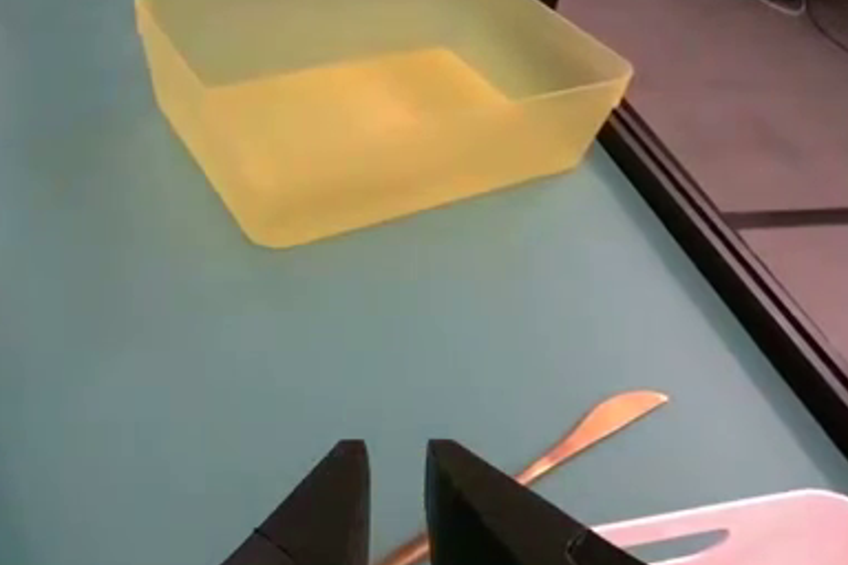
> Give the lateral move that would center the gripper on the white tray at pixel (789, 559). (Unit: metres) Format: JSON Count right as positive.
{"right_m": 0.135}
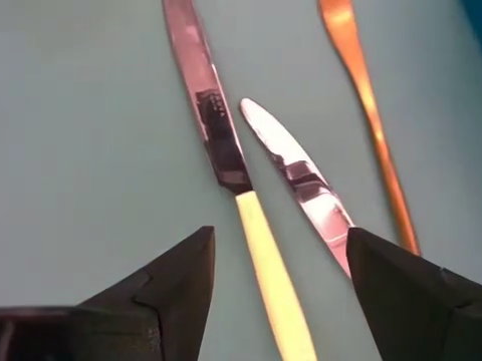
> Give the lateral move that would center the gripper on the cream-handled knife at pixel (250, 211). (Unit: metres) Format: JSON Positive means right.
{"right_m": -0.011}
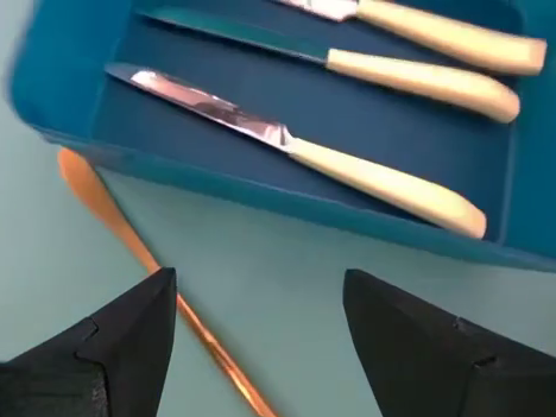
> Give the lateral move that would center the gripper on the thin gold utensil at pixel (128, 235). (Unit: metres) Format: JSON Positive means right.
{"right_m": -0.059}
